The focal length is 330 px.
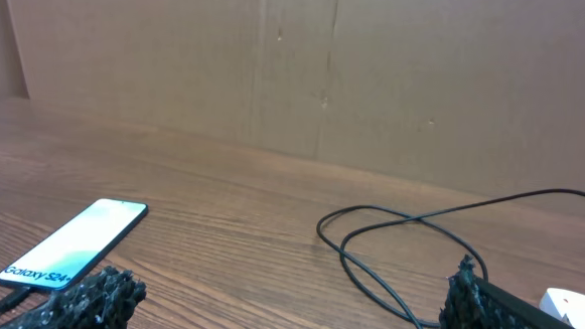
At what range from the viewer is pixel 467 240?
17.61 inches

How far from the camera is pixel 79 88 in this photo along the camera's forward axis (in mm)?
812

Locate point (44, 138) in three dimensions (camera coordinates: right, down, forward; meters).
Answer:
(-0.501, -0.053, 0.655)

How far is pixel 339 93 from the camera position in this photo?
0.606 metres

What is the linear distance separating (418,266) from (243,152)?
1.327 ft

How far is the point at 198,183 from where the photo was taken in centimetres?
53.5

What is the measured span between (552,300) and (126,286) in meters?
0.398

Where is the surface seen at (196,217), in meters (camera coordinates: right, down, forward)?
(-0.131, 0.073, 0.447)

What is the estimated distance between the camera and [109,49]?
0.741 m

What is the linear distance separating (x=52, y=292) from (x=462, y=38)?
0.625 m

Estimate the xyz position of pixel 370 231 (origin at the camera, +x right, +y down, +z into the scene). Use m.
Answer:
(0.107, 0.093, 0.451)

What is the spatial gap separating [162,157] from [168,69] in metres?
0.215

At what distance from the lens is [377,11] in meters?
0.539

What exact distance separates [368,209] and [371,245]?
0.093 m

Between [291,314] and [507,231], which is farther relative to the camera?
[507,231]

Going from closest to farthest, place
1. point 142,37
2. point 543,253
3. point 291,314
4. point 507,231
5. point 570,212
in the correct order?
point 291,314
point 543,253
point 507,231
point 570,212
point 142,37

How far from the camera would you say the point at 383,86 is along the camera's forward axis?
0.577 metres

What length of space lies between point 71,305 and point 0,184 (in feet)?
1.858

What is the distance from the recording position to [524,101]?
0.514 metres

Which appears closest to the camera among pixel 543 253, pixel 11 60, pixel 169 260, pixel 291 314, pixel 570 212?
pixel 291 314

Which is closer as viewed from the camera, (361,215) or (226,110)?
(361,215)

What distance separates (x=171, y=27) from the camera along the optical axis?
0.671 m

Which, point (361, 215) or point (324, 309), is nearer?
point (324, 309)
